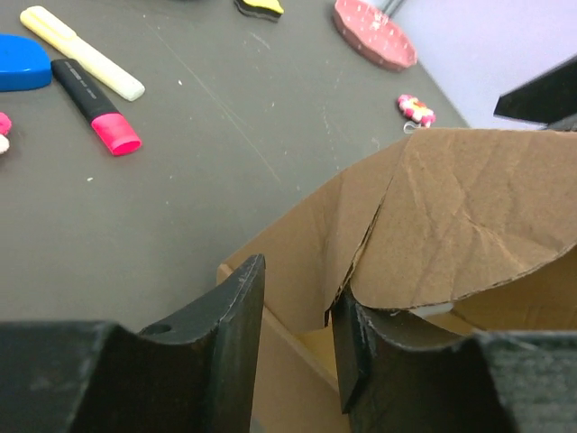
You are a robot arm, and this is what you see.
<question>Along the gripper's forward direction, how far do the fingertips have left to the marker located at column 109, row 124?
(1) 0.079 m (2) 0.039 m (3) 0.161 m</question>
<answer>(3) 0.161 m</answer>
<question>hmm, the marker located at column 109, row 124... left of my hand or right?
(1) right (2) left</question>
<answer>(2) left</answer>
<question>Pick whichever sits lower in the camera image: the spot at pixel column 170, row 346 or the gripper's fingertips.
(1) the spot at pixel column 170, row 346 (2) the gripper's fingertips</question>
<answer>(1) the spot at pixel column 170, row 346</answer>
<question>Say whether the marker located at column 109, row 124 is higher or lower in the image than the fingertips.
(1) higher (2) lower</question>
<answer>(1) higher</answer>
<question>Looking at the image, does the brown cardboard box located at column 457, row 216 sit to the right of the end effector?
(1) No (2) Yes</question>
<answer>(2) Yes</answer>
